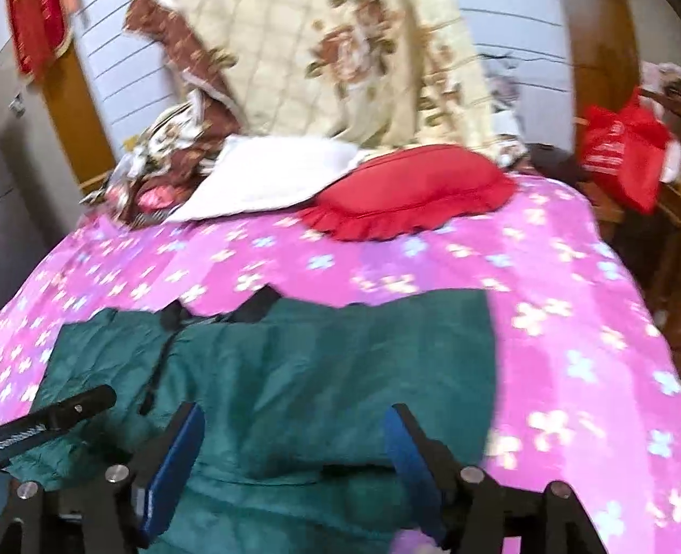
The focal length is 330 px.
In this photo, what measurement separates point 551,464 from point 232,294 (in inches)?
17.57

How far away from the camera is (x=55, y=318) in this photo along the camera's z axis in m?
0.500

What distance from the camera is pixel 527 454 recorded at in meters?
0.220

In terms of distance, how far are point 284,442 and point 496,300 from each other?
296mm

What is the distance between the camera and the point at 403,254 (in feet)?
1.573

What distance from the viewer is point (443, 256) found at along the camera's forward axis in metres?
0.455

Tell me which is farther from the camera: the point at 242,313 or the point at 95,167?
the point at 95,167

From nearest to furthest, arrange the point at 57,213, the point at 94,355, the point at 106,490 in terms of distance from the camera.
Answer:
the point at 106,490, the point at 94,355, the point at 57,213

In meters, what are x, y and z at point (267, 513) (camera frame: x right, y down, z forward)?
(-0.047, 0.168, 0.186)

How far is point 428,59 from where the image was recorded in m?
0.692

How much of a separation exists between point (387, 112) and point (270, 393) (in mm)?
860

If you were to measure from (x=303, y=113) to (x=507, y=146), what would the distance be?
1.888 ft

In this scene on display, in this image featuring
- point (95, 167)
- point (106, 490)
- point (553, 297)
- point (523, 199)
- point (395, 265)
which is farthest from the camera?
point (95, 167)

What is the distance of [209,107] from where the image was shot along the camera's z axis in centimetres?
85.8

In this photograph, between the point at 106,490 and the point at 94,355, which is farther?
the point at 94,355

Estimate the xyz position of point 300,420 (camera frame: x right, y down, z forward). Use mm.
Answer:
(-27, 100, 215)

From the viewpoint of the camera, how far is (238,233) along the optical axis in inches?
24.63

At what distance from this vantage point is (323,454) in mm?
194

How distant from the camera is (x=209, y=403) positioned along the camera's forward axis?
0.243m

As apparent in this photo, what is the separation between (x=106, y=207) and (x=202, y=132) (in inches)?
17.56

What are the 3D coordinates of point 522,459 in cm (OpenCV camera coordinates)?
(16.2, 14.4, 21.6)

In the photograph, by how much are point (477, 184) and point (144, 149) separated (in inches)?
38.44

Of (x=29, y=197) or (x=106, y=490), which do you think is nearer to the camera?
(x=106, y=490)
